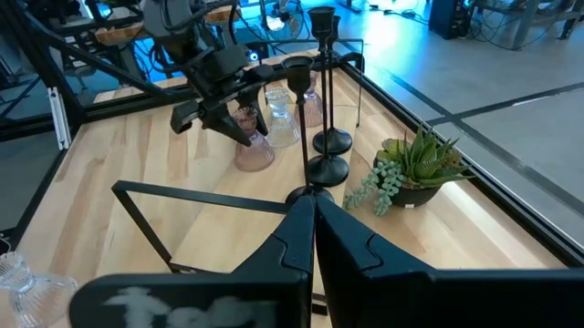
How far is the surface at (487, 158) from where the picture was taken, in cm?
roughly 173.3 centimetres

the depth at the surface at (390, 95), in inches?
roughly 27.4 inches

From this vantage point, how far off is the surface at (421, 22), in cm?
roughly 368.0 centimetres

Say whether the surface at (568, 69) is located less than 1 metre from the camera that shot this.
no

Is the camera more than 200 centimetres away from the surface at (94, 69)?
no

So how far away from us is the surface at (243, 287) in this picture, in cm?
roughly 3.4 centimetres

